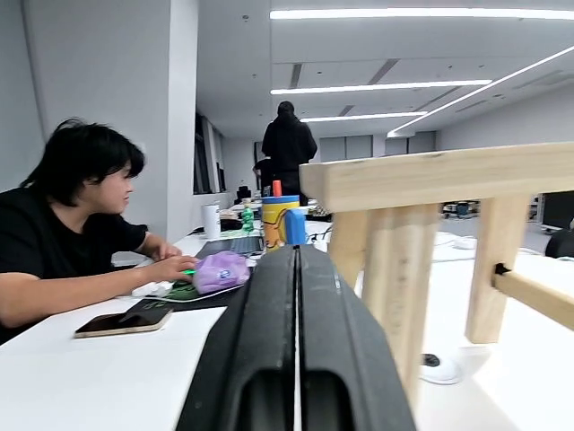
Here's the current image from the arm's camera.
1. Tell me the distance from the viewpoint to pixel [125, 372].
365mm.
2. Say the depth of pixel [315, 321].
61mm.
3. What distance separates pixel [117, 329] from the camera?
471mm.
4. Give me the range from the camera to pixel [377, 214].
152mm.
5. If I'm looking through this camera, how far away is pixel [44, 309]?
539mm.
